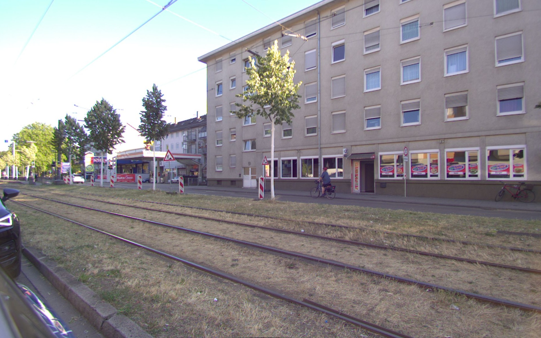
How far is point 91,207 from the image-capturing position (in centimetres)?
1291

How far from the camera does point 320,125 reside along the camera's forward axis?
2274cm

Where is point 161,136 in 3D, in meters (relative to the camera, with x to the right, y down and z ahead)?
(-7.63, -2.23, 20.55)

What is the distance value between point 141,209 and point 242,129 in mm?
17942

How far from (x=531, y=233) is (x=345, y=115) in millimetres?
16222

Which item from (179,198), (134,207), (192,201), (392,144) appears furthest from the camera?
(392,144)

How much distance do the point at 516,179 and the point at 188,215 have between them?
17026mm

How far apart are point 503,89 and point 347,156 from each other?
378 inches

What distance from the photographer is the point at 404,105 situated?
61.7ft

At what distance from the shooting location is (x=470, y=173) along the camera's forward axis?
16458 mm

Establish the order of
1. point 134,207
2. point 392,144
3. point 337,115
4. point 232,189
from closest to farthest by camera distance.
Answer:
point 134,207, point 392,144, point 337,115, point 232,189

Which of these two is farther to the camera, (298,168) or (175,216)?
(298,168)

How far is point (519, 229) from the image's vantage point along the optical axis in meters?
6.58

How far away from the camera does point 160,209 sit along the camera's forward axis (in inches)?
457

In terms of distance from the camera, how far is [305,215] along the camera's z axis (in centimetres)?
952

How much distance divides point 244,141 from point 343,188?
11777 mm

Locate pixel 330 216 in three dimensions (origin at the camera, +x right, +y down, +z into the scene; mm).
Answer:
(2066, 1514, 9047)

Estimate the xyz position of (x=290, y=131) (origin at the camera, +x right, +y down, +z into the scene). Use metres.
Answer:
(2.41, -3.55, 28.13)

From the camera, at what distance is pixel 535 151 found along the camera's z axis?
14.5 m

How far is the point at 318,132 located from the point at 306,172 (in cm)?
765

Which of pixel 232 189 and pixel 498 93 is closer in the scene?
pixel 498 93

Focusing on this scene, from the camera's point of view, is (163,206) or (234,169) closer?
(163,206)

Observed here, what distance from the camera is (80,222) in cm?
843
